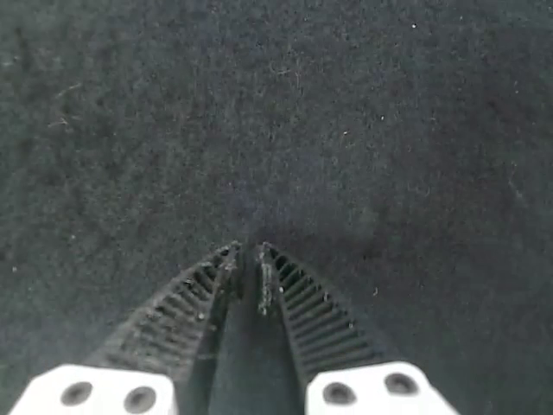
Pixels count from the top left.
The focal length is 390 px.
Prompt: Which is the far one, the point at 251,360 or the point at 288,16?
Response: the point at 288,16

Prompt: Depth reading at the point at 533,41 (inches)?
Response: about 6.7 inches

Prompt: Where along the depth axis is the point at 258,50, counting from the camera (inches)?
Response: about 6.3 inches

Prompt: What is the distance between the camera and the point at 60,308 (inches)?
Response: about 5.7 inches

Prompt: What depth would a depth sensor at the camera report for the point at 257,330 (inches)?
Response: about 5.6 inches

